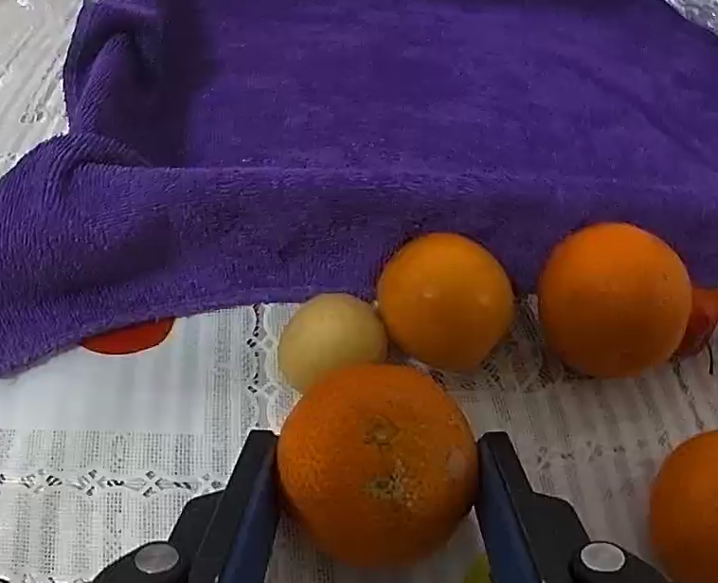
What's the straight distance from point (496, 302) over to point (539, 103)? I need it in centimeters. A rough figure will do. Looks like 13 cm.
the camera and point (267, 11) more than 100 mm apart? yes
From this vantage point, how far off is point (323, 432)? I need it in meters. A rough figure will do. Approximately 0.10 m.
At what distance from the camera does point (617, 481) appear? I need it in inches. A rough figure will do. The depth is 5 in.
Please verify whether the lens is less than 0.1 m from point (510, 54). no
